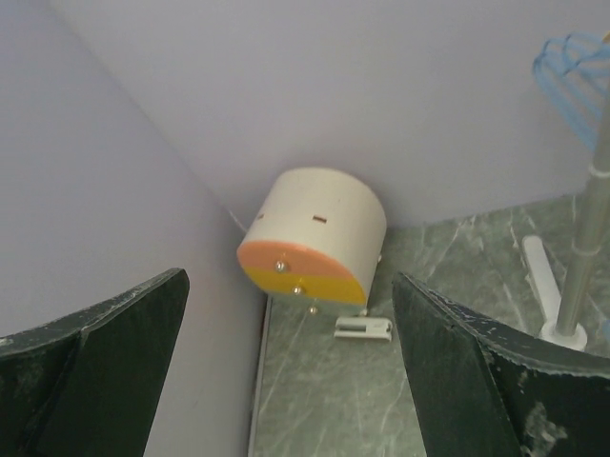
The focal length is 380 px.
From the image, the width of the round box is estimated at 227 millimetres.
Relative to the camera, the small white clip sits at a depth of 693 millimetres.
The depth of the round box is 560 millimetres.
